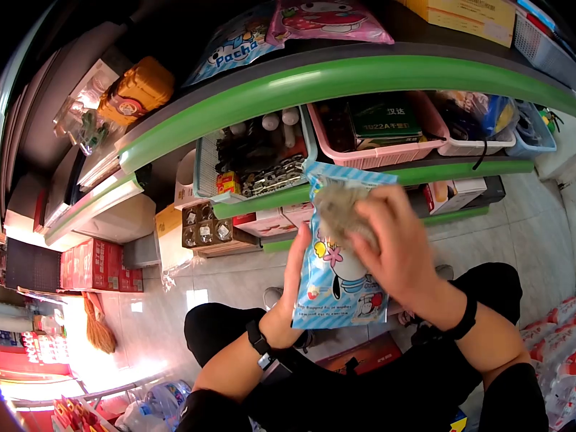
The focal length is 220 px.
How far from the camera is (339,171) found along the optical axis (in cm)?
28.9

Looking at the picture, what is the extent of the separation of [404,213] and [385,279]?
77mm

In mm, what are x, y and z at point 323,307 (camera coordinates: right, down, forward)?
(43, 114, 257)

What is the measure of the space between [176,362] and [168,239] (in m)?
0.964

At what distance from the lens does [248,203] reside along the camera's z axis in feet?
1.578

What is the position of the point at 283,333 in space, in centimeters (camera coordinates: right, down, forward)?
(-0.7, 16.5, 28.3)

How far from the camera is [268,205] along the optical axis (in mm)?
483

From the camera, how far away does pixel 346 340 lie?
79.9 centimetres

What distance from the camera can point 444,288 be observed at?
20.8 centimetres

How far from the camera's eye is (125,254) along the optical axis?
111.5 cm

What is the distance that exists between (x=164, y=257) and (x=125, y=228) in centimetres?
29.1

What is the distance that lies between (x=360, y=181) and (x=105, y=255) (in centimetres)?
143.3

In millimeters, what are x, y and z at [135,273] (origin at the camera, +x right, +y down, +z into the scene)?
(-1045, 370, 1213)

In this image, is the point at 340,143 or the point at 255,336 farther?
the point at 340,143

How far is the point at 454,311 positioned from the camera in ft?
0.667

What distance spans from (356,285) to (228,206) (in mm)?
351

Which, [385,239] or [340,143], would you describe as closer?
[385,239]

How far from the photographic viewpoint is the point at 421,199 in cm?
70.4

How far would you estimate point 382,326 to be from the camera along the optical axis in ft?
2.461

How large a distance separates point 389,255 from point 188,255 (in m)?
0.788
